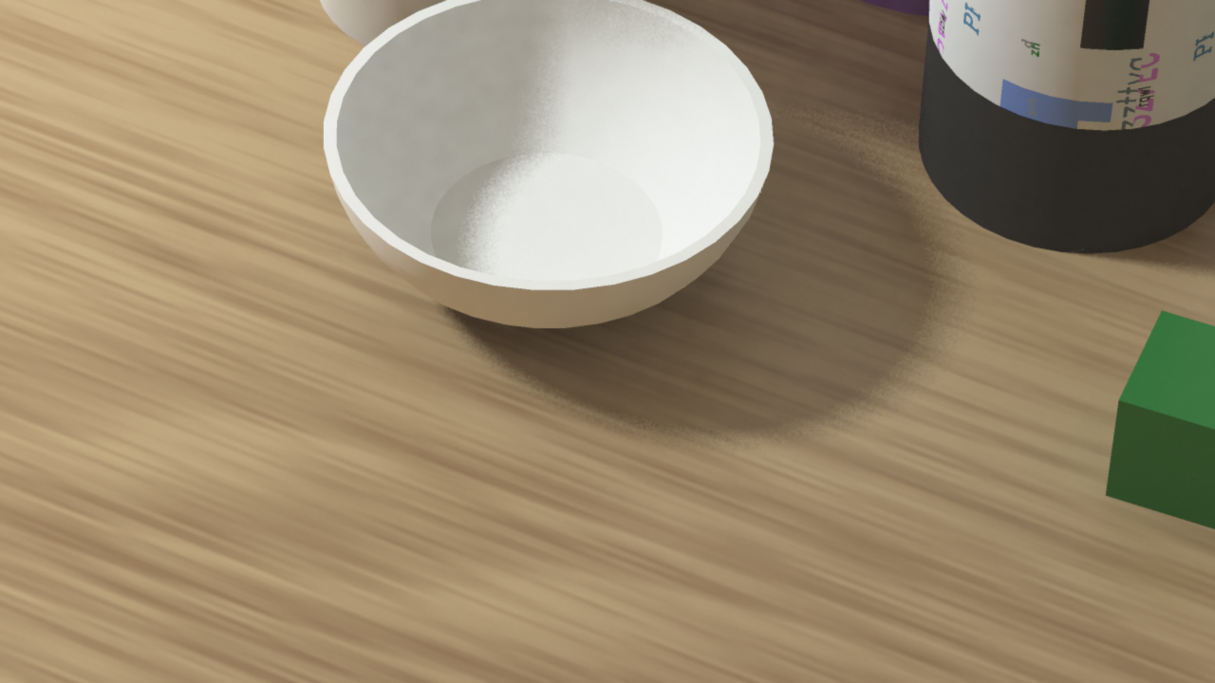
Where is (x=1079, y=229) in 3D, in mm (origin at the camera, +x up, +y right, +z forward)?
(27, 112, 1157)

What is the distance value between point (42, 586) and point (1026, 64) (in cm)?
25.5

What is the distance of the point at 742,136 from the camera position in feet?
3.773

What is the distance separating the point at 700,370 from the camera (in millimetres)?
1133

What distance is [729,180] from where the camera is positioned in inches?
45.29

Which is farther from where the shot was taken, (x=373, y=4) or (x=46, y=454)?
(x=373, y=4)

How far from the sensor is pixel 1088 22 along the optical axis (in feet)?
3.647

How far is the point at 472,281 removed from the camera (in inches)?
43.35

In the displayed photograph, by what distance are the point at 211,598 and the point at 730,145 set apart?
173mm

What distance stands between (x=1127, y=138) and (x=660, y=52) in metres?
0.115

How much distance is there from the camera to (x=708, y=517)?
1100mm

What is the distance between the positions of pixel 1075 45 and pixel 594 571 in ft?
0.540

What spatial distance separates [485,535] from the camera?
1.094m

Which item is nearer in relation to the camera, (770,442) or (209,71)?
(770,442)

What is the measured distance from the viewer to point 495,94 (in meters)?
1.177

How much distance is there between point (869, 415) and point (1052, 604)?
6.9cm

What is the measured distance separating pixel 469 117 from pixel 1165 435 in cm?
19.5

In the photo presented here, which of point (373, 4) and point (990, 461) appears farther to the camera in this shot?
point (373, 4)

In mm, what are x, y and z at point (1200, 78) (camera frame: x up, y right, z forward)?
(61, 137, 1133)

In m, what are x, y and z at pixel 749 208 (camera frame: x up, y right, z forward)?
(0.031, 0.033, 1.120)

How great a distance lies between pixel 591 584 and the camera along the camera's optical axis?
3.559ft
